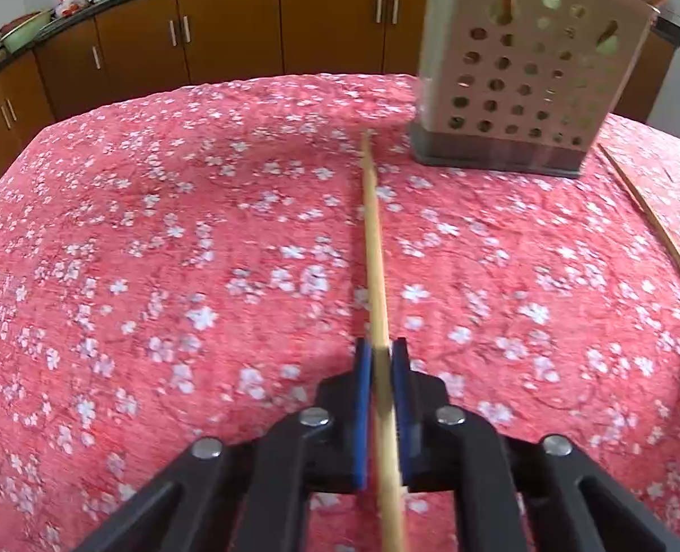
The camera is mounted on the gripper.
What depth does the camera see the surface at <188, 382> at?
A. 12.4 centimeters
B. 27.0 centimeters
A. 12.4 centimeters
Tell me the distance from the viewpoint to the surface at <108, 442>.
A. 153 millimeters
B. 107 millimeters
B. 107 millimeters
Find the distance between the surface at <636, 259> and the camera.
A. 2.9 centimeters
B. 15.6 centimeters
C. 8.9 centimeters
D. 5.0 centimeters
B. 15.6 centimeters
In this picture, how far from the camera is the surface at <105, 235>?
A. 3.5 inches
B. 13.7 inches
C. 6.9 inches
C. 6.9 inches
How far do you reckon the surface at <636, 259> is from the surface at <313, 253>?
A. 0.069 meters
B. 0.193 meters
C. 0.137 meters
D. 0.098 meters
B. 0.193 meters
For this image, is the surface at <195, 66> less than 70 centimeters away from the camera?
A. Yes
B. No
B. No
